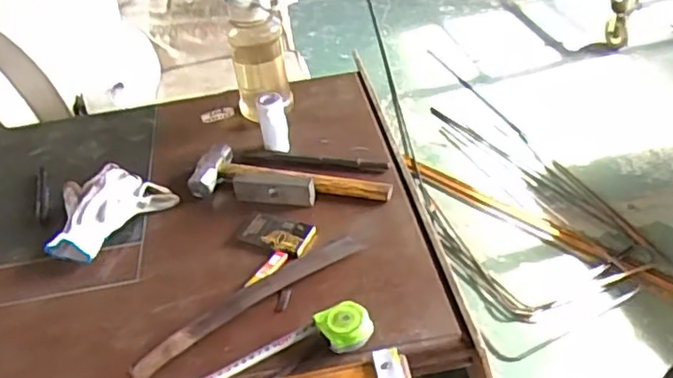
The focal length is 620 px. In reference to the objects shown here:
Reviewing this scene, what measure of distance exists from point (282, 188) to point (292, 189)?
0.015m

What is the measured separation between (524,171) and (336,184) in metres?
1.321

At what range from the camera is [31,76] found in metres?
1.415

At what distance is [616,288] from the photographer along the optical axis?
166.4 centimetres

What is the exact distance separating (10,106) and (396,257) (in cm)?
107.6

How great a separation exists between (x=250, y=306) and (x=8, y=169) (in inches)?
22.84

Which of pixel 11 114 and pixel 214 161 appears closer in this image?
pixel 214 161

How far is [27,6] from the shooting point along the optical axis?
1590 mm

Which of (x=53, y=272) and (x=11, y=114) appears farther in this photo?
(x=11, y=114)

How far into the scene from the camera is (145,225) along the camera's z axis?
36.83 inches

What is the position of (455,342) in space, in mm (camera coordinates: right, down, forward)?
(141, 182, 733)

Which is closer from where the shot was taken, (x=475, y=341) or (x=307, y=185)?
(x=475, y=341)

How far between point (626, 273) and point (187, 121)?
49.36 inches

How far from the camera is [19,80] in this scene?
1.418 m

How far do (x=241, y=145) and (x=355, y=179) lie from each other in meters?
0.245

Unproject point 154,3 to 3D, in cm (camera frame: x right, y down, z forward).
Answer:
(-66.3, -67.9, 225.2)

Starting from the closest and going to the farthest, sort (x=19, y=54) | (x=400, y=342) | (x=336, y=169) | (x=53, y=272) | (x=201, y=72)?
(x=400, y=342) → (x=53, y=272) → (x=336, y=169) → (x=19, y=54) → (x=201, y=72)

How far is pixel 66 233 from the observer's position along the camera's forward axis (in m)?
0.879

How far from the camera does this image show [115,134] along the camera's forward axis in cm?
115.4

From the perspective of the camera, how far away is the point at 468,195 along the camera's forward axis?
2.015m

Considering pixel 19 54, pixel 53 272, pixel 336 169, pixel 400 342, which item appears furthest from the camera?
pixel 19 54

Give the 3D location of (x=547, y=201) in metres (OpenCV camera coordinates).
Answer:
(0.670, 0.041, 1.958)

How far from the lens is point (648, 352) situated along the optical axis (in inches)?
59.95
